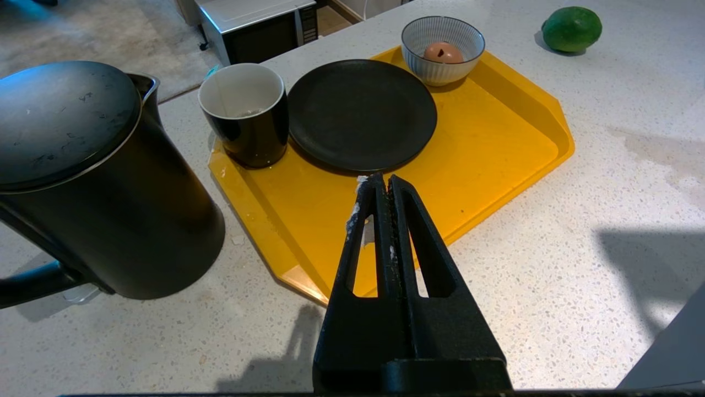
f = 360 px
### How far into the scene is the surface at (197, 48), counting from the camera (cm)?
197.2 centimeters

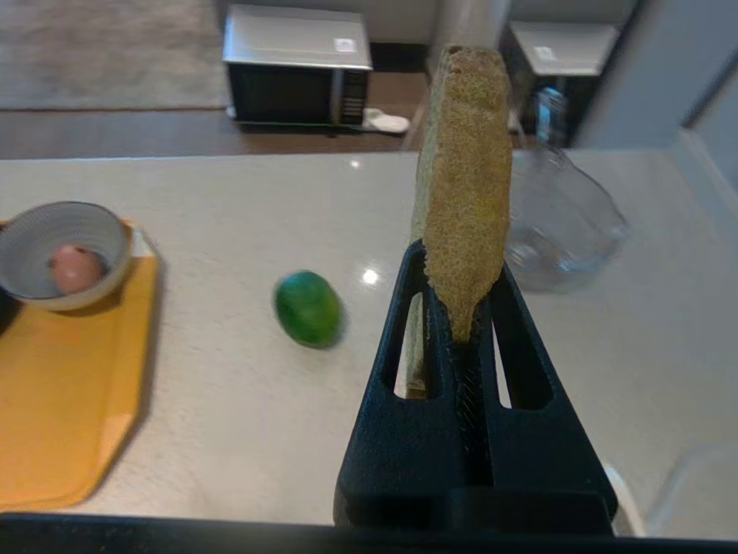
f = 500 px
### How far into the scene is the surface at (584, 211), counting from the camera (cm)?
59.2 centimeters

